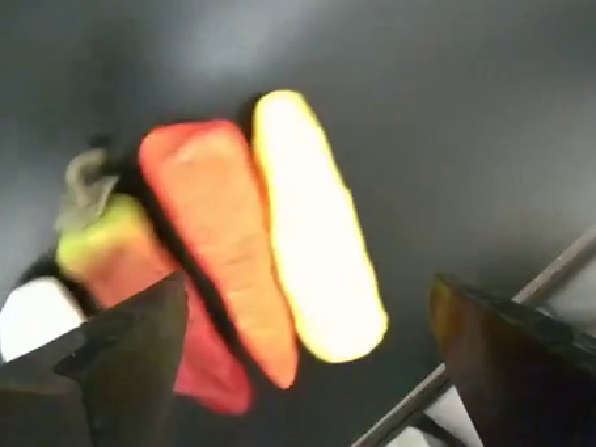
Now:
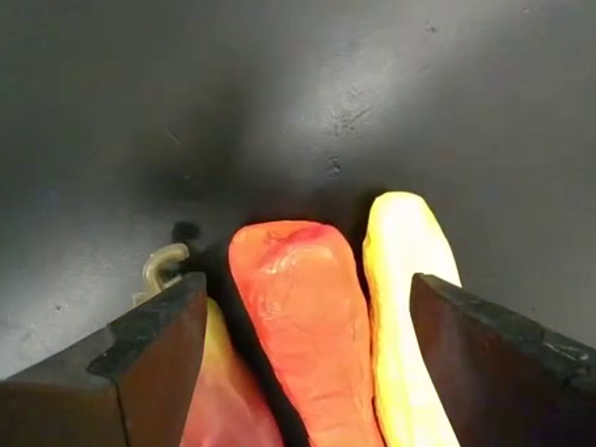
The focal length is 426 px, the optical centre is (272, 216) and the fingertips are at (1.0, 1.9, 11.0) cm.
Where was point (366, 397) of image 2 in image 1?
[266, 260]
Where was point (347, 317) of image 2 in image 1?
[241, 192]
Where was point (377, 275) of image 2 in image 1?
[263, 160]
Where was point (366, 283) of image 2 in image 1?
[256, 166]
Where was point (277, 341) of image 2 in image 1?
[187, 214]
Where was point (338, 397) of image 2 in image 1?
[243, 260]
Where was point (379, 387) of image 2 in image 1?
[274, 251]
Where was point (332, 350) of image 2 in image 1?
[231, 220]
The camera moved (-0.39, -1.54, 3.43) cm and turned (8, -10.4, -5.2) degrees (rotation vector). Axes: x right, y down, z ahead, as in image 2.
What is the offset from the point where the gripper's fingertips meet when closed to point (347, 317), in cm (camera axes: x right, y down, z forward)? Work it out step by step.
Same point in image 1: (241, 192)
Lens distortion: small
With the camera's turn undone = (241, 192) rotated by (-8, 10.4, 5.2) degrees = (318, 253)
Disparity in y = 253 - 317 = -64 px
Pixels from centre = 253 - 216 = 37 px
Depth = (focal length · move down - pixels from centre · move ahead) / disparity = (426 · (-1.54) - 37 · 3.43) / (-64) = (-656.04 - 126.91) / (-64) = -782.95 / (-64) = 12.2 cm
Right of the camera = (x - centre x) · depth / focal length = (347 - 272) · 12.2 / 426 = 2.1 cm
Down from the camera = (y - centre y) · depth / focal length = (317 - 216) · 12.2 / 426 = 2.9 cm
From the fingertips = (right, down, depth) - fingertips = (2.1, 2.9, 12.2) - (1.0, 1.9, 11.0) = (1.1, 1.0, 1.2) cm
Would closing now pinch that exact spot? maybe
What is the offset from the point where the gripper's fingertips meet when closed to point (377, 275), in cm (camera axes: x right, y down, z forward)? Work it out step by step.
Same point in image 1: (263, 160)
Lens distortion: small
With the camera's turn undone = (263, 160) rotated by (-8, 10.4, 5.2) degrees = (343, 222)
Disparity in y = 222 - 275 = -53 px
Pixels from centre = 222 - 216 = 6 px
Depth = (focal length · move down - pixels from centre · move ahead) / disparity = (426 · (-1.54) - 6 · 3.43) / (-53) = (-656.04 - 20.58) / (-53) = -676.62 / (-53) = 12.8 cm
Right of the camera = (x - centre x) · depth / focal length = (377 - 272) · 12.8 / 426 = 3.2 cm
Down from the camera = (y - centre y) · depth / focal length = (275 - 216) · 12.8 / 426 = 1.8 cm
From the fingertips = (right, down, depth) - fingertips = (3.2, 1.8, 12.8) - (1.0, 1.9, 11.0) = (2.2, -0.1, 1.8) cm
Would closing now pinch that exact spot? no
